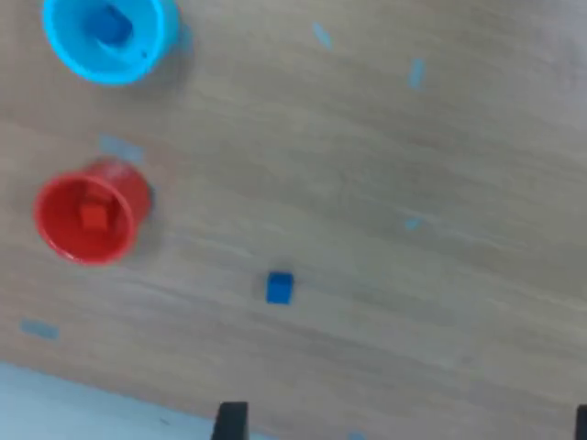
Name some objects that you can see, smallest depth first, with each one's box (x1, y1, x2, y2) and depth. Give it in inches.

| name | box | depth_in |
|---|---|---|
| blue cup | [43, 0, 181, 86] | 19.5 |
| red cup | [34, 158, 151, 265] | 22.6 |
| red cube | [80, 201, 109, 232] | 22.6 |
| blue cube | [266, 271, 294, 305] | 23.2 |

